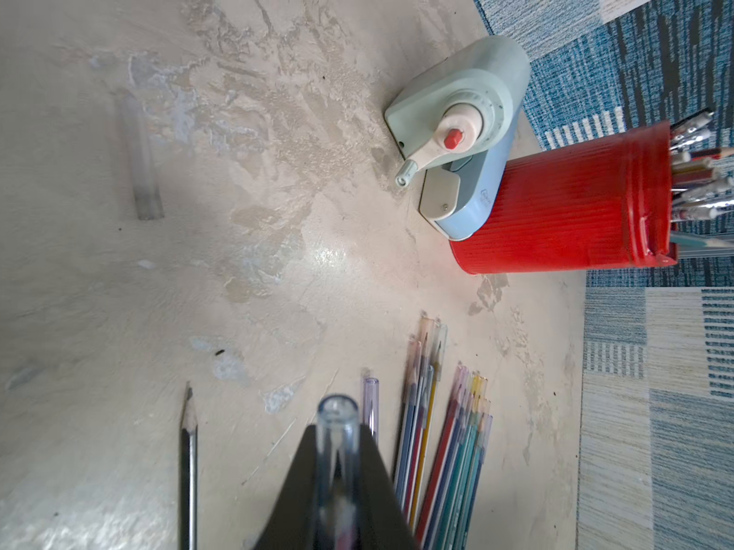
The point at [354, 88] and the point at [141, 32]: which is further from the camera?
point at [354, 88]
If I'm looking through this camera, how far away is the point at [353, 447] in centimeters? Digits only.
8.1
Find the distance between the point at [237, 307] and the camera. Report lengths in centimeters. Digits only.
15.4
I need to know if the point at [471, 526] is closer than 50cm to the camera.
yes
